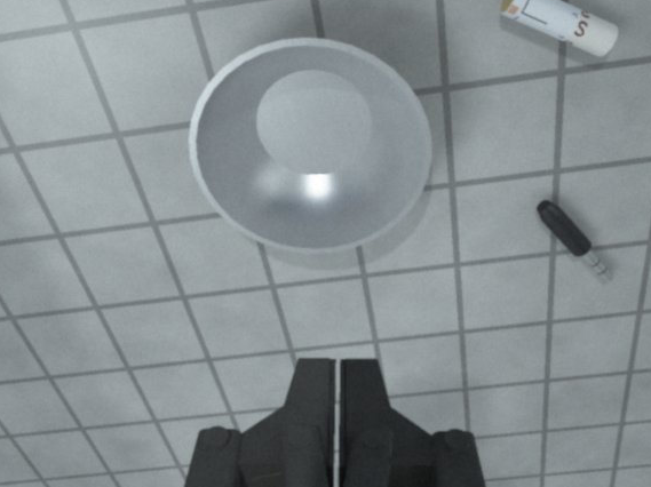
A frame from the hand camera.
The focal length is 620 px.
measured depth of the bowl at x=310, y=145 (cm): 30.7
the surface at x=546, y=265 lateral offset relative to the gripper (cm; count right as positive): +11.6
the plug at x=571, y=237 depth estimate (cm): 33.1
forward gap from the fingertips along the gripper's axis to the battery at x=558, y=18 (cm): 16.9
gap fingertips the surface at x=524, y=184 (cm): 21.8
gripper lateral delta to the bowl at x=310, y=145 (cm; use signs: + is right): -1.6
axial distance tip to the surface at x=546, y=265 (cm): 19.6
